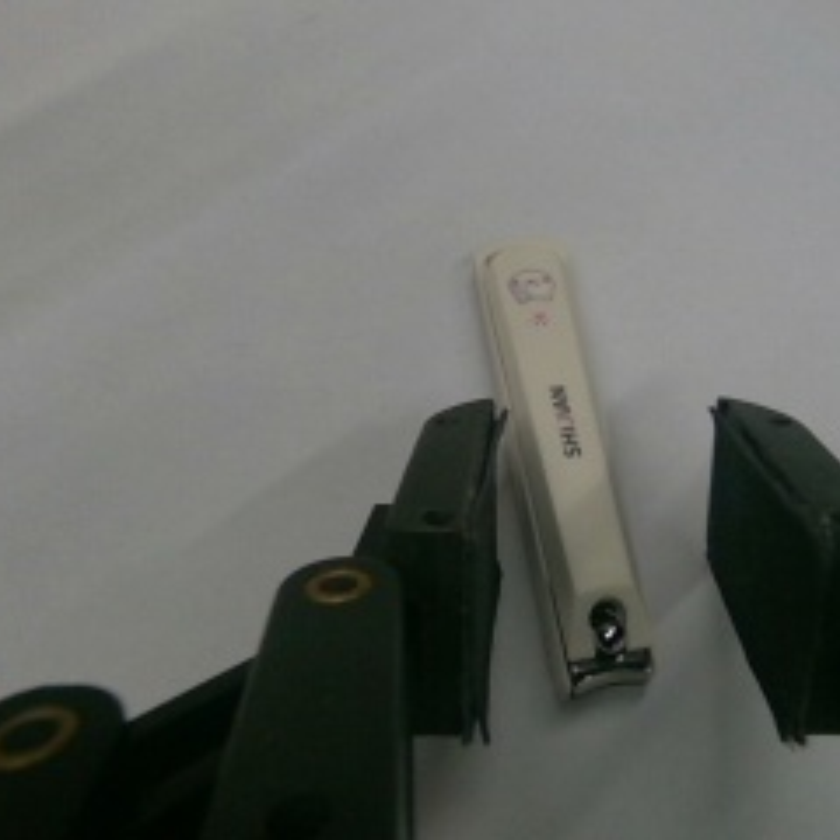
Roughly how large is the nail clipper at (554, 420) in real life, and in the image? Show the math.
Physical span ≈ 6.8 cm
Edges: (520, 246), (606, 682)
Span in the image = √((606 − 520)² + (682 − 246)²) = 444 px
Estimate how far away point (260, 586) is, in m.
0.106
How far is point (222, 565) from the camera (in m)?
0.107
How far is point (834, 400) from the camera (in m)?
0.125
